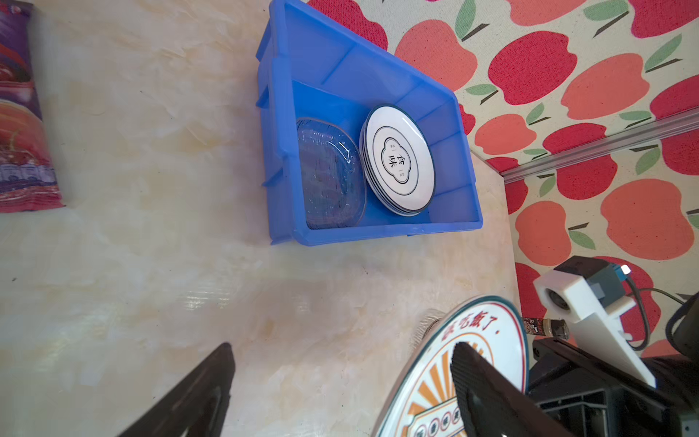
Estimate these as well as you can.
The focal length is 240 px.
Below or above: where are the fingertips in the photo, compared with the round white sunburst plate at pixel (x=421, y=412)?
Above.

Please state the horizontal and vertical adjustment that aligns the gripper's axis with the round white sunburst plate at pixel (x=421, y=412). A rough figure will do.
5 cm to the right / 7 cm down.

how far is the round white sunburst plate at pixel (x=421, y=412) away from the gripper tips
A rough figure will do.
Roughly 9 cm.

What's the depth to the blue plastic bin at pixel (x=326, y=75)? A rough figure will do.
Roughly 36 cm.

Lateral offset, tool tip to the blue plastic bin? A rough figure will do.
2 cm to the left.

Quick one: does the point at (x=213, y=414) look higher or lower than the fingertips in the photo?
Lower.

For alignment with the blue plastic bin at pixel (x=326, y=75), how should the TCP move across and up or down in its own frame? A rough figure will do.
2 cm to the left / 10 cm up.

